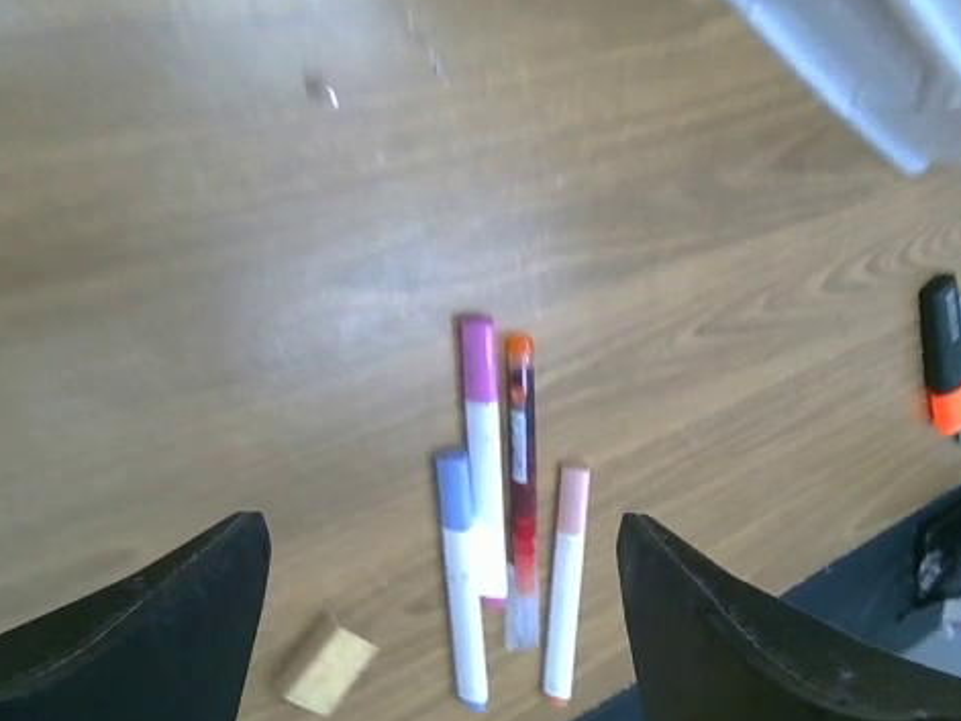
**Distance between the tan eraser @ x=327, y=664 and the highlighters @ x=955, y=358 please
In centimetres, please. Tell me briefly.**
~41 centimeters

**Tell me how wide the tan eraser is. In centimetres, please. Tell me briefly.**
3 centimeters or so.

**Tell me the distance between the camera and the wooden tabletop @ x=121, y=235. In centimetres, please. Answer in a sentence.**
I'd say 22 centimeters.

